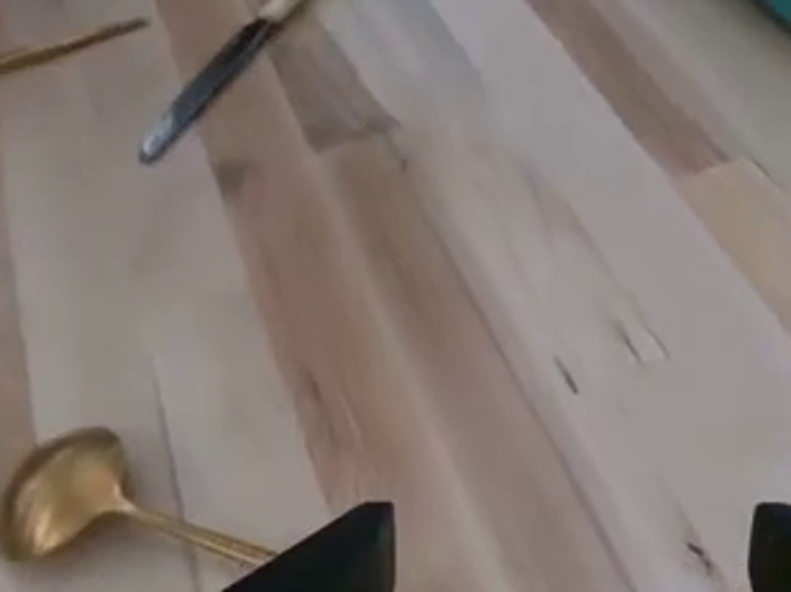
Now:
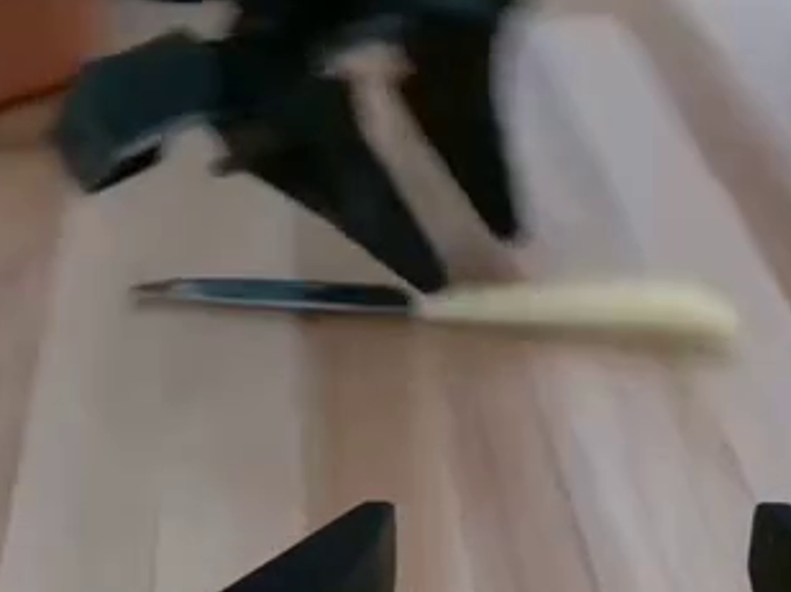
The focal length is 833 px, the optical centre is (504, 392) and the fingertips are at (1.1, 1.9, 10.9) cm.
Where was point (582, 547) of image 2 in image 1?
[477, 309]
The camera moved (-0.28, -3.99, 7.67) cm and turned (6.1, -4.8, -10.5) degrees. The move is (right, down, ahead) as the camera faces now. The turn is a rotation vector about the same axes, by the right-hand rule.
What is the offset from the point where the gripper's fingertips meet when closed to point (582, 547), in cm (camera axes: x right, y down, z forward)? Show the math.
Same point in image 1: (477, 309)
Lens distortion: small
Corrected for the turn = (477, 309) rotated by (-6.1, 4.8, 10.5) degrees = (554, 400)
Disparity in y = 400 − 547 = -147 px
Pixels from centre = 400 − 392 = 8 px
Depth = (focal length × move down − pixels from centre × move ahead) / disparity = (833 × (-3.99) − 8 × 7.67) / (-147) = (-3323.67 − 61.36) / (-147) = -3385.03 / (-147) = 23.0 cm
Right of the camera = (x − centre x) × depth / focal length = (582 − 504) × 23.0 / 833 = 2.2 cm
Down from the camera = (y − centre y) × depth / focal length = (547 − 392) × 23.0 / 833 = 4.3 cm
From the fingertips = (right, down, depth) − fingertips = (2.2, 4.3, 23.0) − (1.1, 1.9, 10.9) = (1.1, 2.4, 12.1) cm
Between the fingers? no
